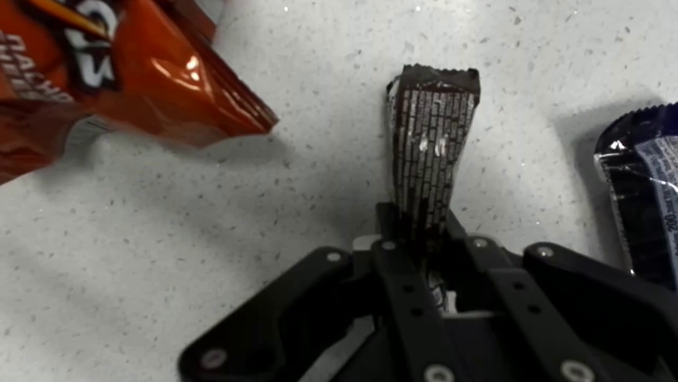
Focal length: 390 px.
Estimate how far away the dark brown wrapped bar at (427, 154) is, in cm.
14.2
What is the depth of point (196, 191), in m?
0.19
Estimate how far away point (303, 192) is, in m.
0.18
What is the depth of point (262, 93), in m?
0.17
